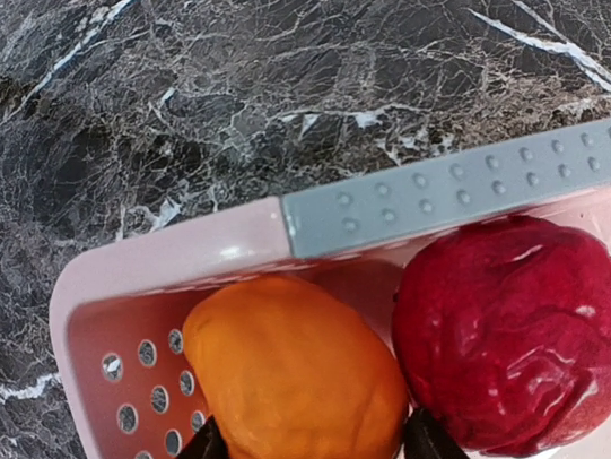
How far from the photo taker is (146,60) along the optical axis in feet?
0.556

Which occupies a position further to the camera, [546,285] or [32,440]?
[32,440]

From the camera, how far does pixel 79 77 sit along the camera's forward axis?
180 mm

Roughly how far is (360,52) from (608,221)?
0.122 metres

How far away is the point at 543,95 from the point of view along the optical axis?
130mm

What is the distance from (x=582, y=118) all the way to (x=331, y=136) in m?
0.106

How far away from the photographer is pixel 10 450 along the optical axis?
197mm

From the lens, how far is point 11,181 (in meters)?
0.192

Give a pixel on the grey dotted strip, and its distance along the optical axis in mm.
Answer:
[479,188], 59 mm

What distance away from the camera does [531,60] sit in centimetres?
13.0

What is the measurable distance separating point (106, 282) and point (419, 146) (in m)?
0.117

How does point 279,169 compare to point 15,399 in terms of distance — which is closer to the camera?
point 279,169

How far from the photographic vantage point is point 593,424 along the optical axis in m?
0.068

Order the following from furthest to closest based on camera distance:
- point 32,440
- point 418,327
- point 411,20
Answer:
point 32,440 → point 411,20 → point 418,327

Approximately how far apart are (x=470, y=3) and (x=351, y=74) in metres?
0.063

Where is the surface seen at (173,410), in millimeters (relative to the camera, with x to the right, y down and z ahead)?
(-40, 54, 103)

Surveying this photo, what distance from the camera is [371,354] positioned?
8.6 cm

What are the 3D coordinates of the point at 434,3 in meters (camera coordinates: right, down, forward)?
(0.055, -0.096, 0.139)
